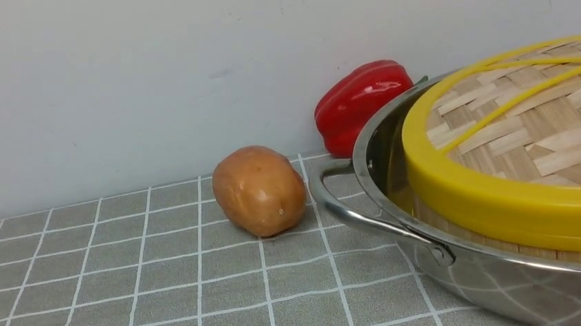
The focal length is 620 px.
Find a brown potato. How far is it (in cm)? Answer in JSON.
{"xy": [259, 188], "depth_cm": 43.4}
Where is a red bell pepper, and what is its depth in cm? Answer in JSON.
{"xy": [378, 80], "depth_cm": 48.7}
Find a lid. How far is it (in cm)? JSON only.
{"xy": [532, 132], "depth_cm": 30.7}
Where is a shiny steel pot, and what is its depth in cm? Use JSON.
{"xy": [554, 294], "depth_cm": 28.3}
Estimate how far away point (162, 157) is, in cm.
57.4
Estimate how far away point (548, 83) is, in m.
0.323
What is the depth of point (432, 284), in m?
0.375
